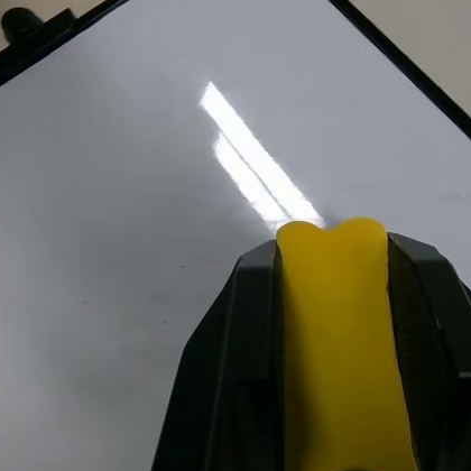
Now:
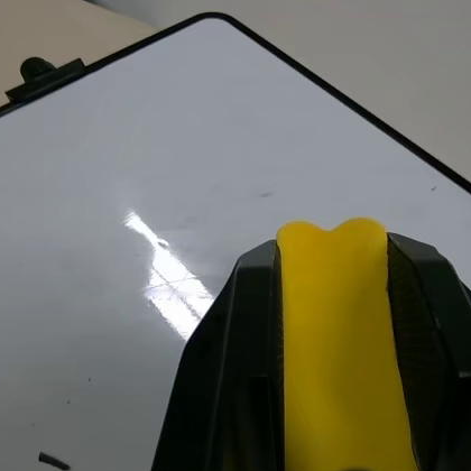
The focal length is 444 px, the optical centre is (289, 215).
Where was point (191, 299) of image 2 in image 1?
hidden
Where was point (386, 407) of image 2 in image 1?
moved
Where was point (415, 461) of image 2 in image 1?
on the gripper
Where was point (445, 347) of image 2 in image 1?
on the gripper
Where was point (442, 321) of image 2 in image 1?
on the gripper
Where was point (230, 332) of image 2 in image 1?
on the gripper
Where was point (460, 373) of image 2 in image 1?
on the gripper
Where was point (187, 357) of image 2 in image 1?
on the gripper
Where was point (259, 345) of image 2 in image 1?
on the gripper
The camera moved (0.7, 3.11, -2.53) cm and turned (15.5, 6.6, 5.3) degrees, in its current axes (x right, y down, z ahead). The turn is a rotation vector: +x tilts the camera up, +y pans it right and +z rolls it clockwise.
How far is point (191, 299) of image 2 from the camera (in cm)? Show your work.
Same point in image 1: hidden, so can't triangulate
Estimated depth ≈ 13.8 cm
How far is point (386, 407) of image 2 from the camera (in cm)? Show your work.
Same point in image 1: it moved, so can't triangulate
Estimated depth ≈ 8.2 cm
